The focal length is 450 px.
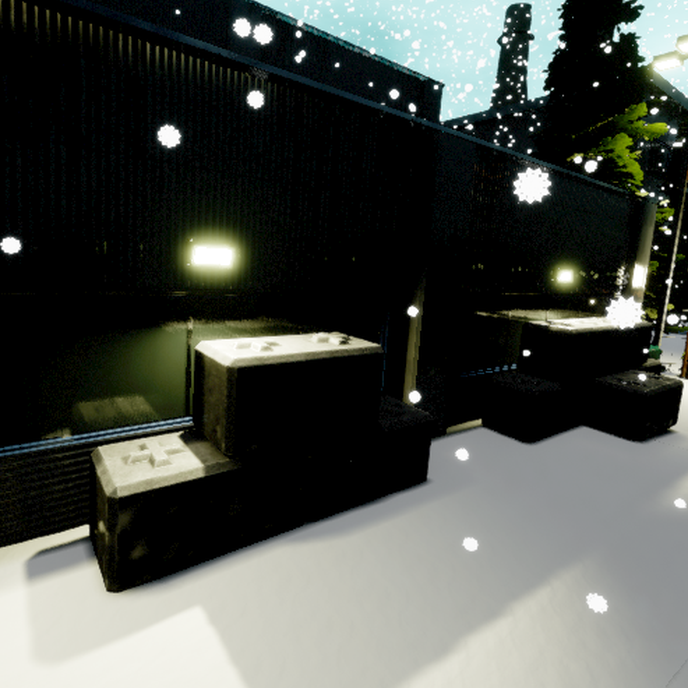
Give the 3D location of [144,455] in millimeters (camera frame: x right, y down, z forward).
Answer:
(-1879, 1027, 4252)

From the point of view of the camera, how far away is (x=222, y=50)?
4.35 m

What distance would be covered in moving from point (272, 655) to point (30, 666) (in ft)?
5.48

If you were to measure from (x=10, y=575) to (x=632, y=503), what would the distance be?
23.3 ft

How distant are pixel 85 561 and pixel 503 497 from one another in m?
4.80

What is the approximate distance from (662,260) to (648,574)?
1385cm

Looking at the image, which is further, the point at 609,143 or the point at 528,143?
the point at 528,143

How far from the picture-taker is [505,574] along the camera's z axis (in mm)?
4575

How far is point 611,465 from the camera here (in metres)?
7.28

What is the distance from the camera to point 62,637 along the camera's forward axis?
3484 mm

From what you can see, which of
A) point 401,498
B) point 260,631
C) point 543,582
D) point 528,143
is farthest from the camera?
point 528,143

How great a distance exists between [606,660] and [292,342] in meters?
3.87

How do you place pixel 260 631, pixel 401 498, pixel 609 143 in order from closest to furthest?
pixel 260 631 → pixel 401 498 → pixel 609 143

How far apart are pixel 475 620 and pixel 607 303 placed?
10.3m

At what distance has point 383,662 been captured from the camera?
3.52 metres

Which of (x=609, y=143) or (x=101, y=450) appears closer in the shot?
(x=101, y=450)

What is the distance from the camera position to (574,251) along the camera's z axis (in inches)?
396

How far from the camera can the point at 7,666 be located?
3233 millimetres

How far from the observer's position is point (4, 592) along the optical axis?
12.6ft

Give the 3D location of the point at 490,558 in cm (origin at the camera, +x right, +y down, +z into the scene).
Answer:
(150, 218, 478)

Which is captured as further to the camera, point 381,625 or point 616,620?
point 616,620

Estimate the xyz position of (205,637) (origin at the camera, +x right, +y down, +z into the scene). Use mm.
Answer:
(-1066, 2228, 3588)

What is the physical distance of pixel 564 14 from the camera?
15.4 m
